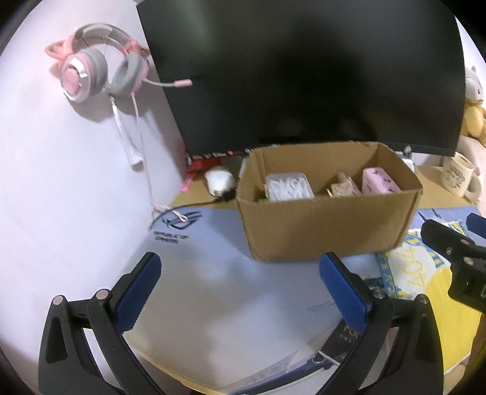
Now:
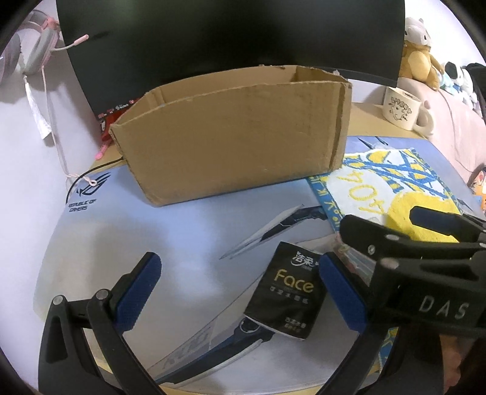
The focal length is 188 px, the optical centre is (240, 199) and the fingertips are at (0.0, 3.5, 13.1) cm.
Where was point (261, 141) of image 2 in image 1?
[353, 231]
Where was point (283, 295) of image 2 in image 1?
[346, 340]
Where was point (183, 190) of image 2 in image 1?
[285, 255]
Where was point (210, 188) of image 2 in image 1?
[306, 257]
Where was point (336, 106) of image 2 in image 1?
[409, 209]
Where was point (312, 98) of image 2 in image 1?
[395, 204]
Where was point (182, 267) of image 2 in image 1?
[276, 313]
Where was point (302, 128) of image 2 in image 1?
[382, 224]
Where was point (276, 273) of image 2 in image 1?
[345, 325]
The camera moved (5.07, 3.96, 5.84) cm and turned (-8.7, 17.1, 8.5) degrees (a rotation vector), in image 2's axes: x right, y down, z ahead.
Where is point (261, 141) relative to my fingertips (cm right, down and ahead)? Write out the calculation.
In image 1: (353, 231)
Lens distortion: too large to triangulate
Estimated depth ≈ 15.3 cm
Right of the camera ≈ 1.8 cm
Down from the camera ≈ -4.9 cm
From the fingertips = (right, down, depth) - fingertips = (1.8, -4.9, 15.3) - (0.0, 3.5, 13.1) = (1.8, -8.4, 2.2) cm
Between the fingers? no
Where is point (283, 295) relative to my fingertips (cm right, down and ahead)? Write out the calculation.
In image 1: (346, 340)
Lens distortion: too large to triangulate
Estimated depth ≈ 11.2 cm
Right of the camera ≈ 2.9 cm
Down from the camera ≈ 6.4 cm
From the fingertips = (right, down, depth) - fingertips = (2.9, 6.4, 11.2) - (0.0, 3.5, 13.1) = (2.9, 2.9, -1.9) cm
Between the fingers? no
